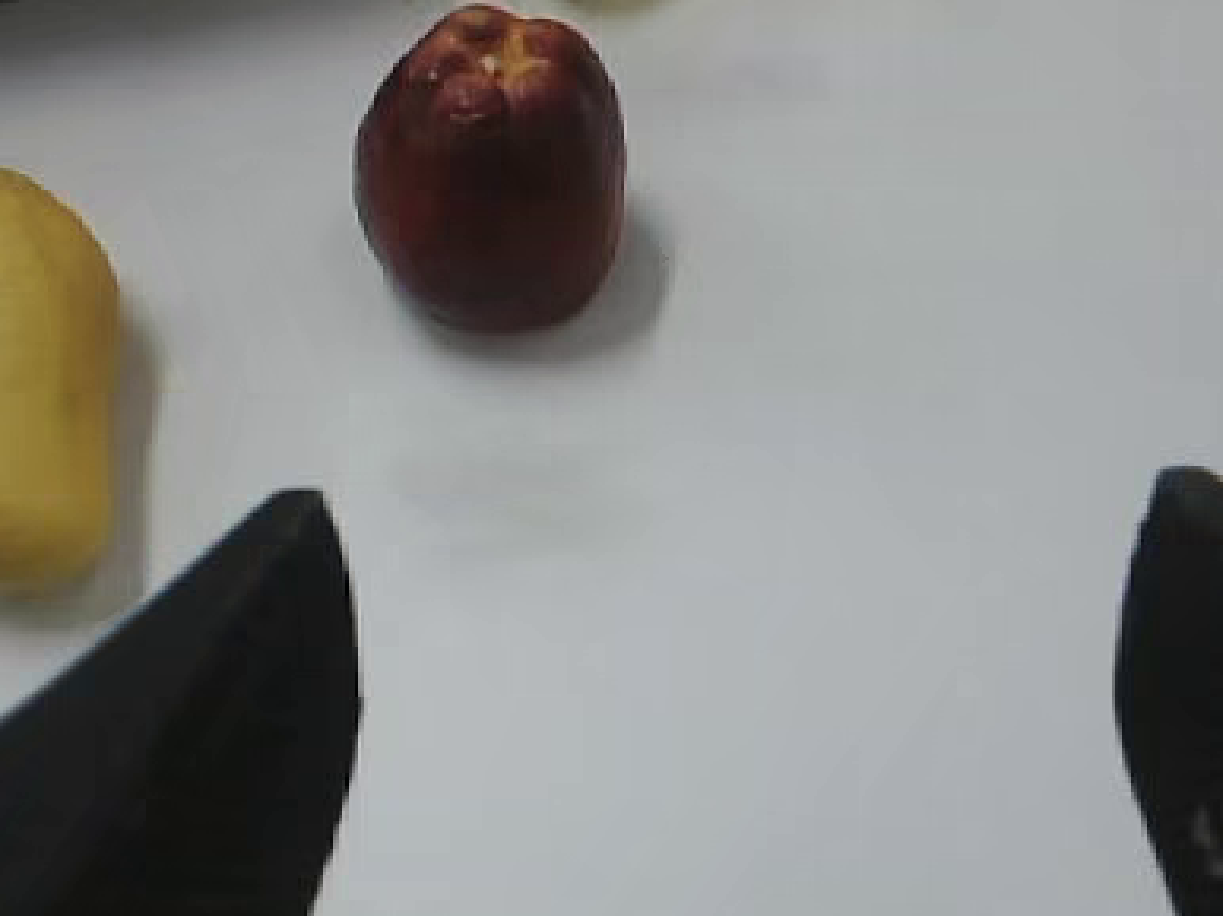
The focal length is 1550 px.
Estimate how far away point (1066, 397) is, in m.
0.399
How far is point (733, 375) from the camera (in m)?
0.402
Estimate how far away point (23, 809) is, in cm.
7.7
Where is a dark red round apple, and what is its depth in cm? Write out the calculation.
Location: (489, 160)
Opposite edges: (489, 7), (489, 328)
Size in pixels = 328 - 7 = 321 px
Real size ≈ 7.9 cm
Distance from the camera = focal length * real size / size in pixels = 1550 * 7.9 / 321 = 38.1 cm
